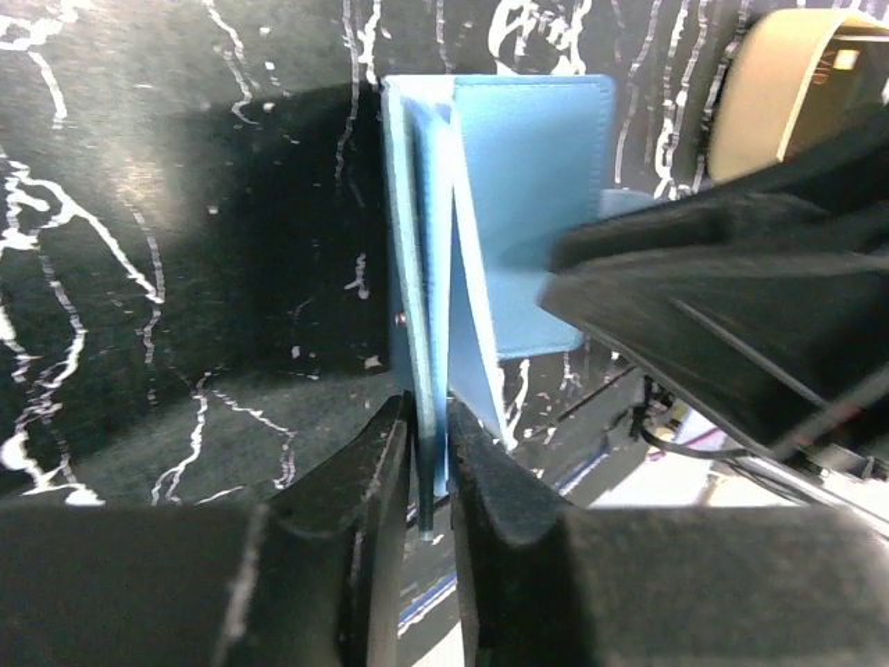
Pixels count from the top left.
**Question:** Are my finger tips less than 14 cm off from the small blue bi-fold card holder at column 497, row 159?
**Answer:** yes

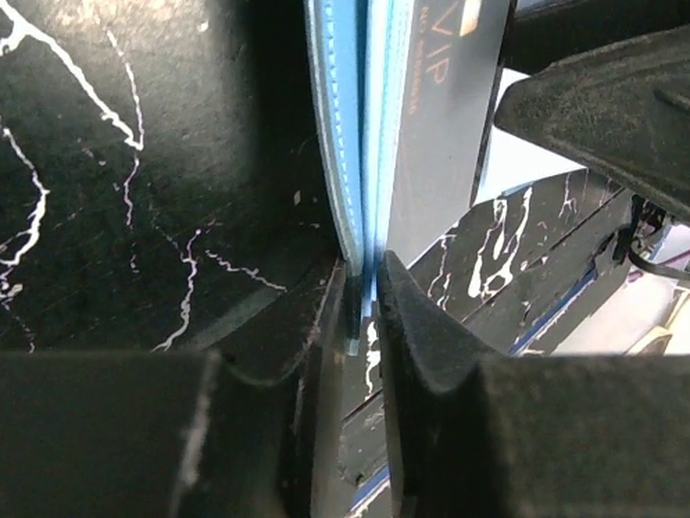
**Question:** Are my finger tips less than 10 cm off from the black VIP credit card?
**Answer:** yes

